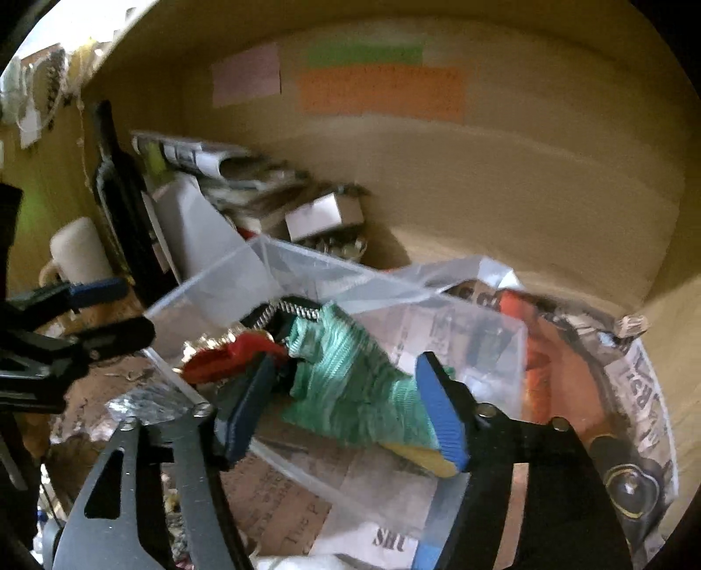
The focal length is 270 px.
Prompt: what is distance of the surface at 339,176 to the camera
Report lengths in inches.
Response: I'd estimate 13.0 in.

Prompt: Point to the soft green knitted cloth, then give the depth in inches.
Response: 351,386, 5.4 in

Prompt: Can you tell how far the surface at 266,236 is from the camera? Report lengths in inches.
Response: Depth: 10.1 in.

